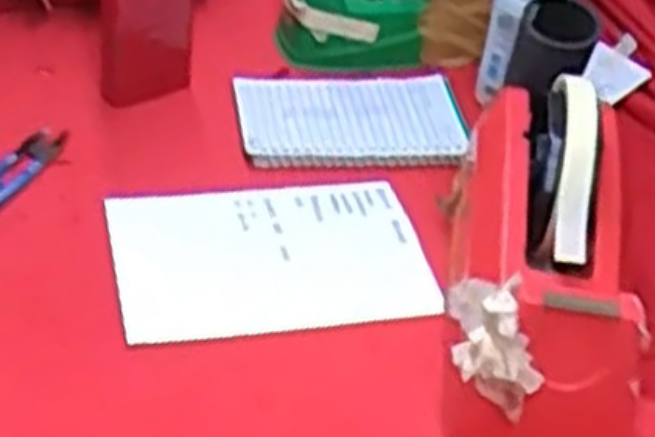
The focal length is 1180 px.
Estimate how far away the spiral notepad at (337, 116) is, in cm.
72.6
